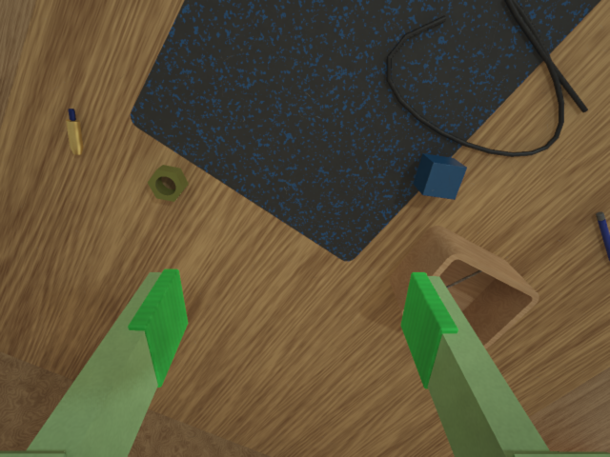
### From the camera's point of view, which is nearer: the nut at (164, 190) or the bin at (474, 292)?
The nut

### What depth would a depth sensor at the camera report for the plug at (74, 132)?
12.9 in

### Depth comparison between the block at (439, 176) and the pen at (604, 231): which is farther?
The pen

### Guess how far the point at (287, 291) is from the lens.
17.0 in

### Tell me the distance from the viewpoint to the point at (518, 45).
11.9 in

